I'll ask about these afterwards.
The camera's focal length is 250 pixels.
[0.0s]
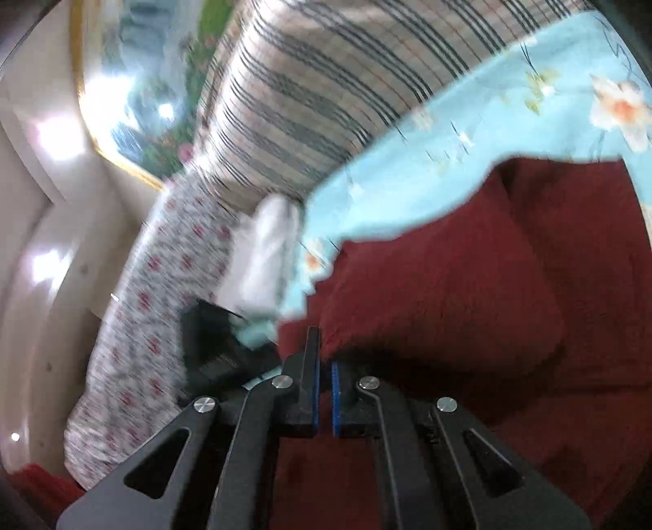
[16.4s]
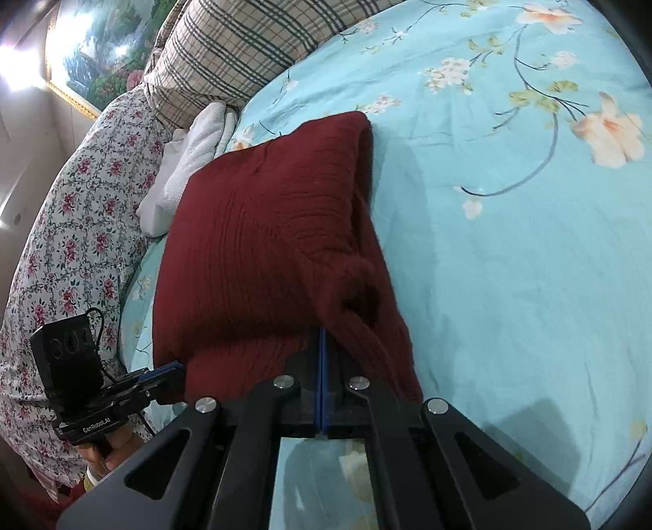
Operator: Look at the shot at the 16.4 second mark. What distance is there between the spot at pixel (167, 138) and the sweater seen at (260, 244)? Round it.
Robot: Estimated: 83 centimeters.
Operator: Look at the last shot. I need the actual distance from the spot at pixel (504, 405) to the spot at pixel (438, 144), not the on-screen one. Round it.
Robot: Around 17 centimeters.
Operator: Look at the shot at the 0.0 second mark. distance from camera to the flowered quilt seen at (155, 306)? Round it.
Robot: The depth is 57 centimeters.
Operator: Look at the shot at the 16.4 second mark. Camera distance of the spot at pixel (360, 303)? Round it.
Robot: About 11 centimeters.
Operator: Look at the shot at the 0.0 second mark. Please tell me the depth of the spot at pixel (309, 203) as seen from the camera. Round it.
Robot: The spot at pixel (309, 203) sits about 65 centimeters away.
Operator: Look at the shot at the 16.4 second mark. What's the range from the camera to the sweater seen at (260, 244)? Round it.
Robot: Roughly 13 centimeters.
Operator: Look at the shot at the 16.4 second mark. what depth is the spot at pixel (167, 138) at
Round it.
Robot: It's 64 centimeters away.
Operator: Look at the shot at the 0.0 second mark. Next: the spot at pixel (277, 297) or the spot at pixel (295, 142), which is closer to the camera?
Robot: The spot at pixel (295, 142) sits closer.
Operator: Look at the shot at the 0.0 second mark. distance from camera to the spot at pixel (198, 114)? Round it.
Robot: 77 centimeters or so.
